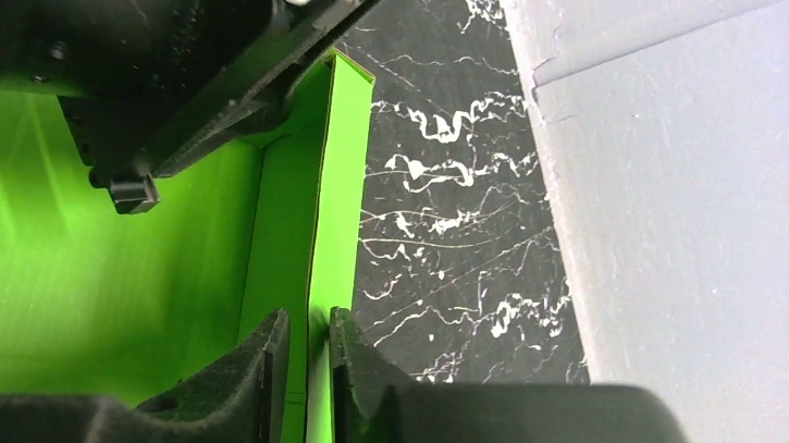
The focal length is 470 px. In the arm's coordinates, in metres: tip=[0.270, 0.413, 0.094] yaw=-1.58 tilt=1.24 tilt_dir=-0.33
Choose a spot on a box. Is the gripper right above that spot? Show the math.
Box: at (75, 299)
Going straight down, the gripper lands at: (194, 333)
Error right in the picture ≈ -0.047 m
Error up in the picture ≈ 0.010 m
Picture right, in the arm's axes = (cos(yaw), sin(yaw)) = (cos(-1.58), sin(-1.58)) = (-0.009, -1.000)
Picture up, in the arm's axes = (-sin(yaw), cos(yaw)) = (1.000, -0.009)
Move = error right × picture right + error up × picture up = -0.047 × (-0.009, -1.000) + 0.010 × (1.000, -0.009) = (0.010, 0.047) m
Target = tip + move = (0.270, 0.413) + (0.010, 0.047) = (0.280, 0.460) m
Length of the move = √(0.010² + 0.047²) = 0.048 m
Lined up (within 0.02 m)? 0.048 ≥ 0.02, so no
